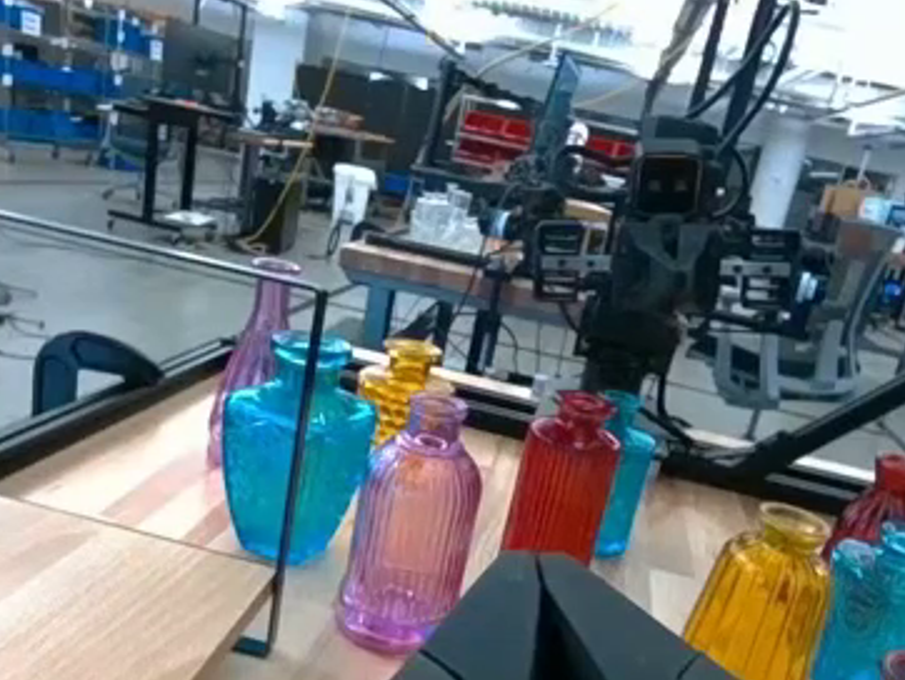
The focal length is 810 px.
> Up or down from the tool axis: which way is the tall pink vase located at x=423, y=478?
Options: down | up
down
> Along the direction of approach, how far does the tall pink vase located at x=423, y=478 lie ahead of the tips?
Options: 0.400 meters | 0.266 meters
0.266 meters
